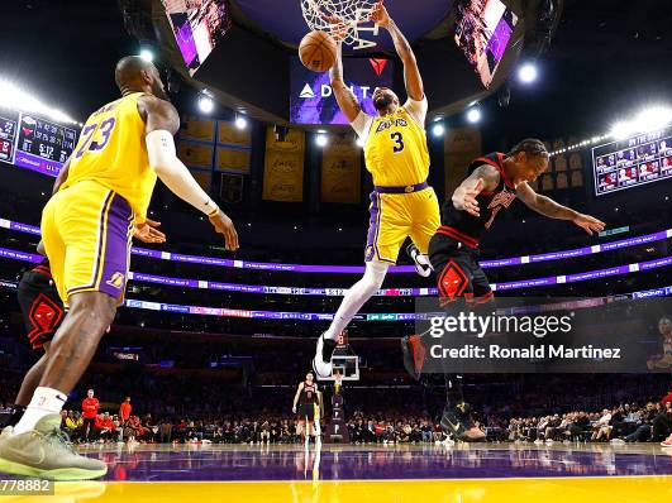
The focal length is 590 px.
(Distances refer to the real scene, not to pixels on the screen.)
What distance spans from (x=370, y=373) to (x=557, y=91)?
18.5m

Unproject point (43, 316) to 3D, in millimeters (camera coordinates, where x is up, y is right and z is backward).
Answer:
(-555, -2487, -5069)

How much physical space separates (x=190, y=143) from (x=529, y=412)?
853 inches

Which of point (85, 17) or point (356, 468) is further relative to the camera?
point (85, 17)

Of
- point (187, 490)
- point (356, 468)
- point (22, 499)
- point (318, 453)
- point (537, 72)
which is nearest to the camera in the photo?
point (22, 499)

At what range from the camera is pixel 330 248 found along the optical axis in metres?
37.6

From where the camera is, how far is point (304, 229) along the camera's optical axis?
121 ft

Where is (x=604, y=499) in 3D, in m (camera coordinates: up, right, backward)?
(-0.93, 1.00, -2.19)

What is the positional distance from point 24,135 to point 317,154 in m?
14.5

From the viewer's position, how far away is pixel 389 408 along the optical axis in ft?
107

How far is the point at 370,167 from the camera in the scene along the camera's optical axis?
5570 millimetres

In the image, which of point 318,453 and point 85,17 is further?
point 85,17

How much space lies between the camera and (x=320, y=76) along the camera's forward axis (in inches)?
601

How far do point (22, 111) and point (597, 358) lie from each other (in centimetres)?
3234

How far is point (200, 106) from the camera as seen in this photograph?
26602 millimetres

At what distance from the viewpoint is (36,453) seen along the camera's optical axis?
253 centimetres

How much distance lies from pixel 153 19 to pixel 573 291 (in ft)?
92.5

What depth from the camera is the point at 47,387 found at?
2.71 meters

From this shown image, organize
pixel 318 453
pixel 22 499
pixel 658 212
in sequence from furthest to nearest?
pixel 658 212, pixel 318 453, pixel 22 499

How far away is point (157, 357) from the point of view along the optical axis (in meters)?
33.2

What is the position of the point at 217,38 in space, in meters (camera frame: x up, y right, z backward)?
(5.33, -2.97, -14.81)

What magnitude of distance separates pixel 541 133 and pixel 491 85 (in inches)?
750

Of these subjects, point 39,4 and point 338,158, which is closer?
point 39,4
